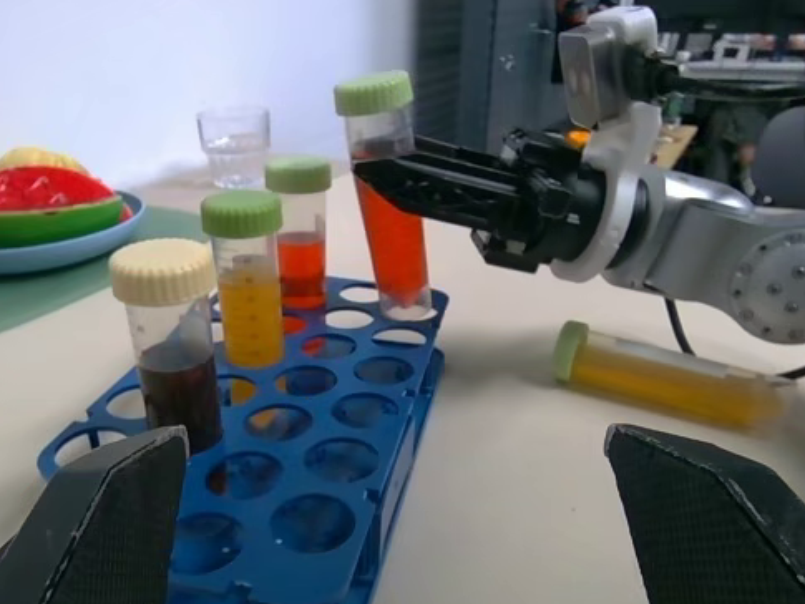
In a 1x2 grid whose cells are indexed by decreasing x, which cell contains the yellow tube, column 0 or column 1?
Answer:
Column 0
If the image were mistakenly rotated a full 360 degrees, which side of centre would the yellow tube land on, right or left?
Answer:
Right
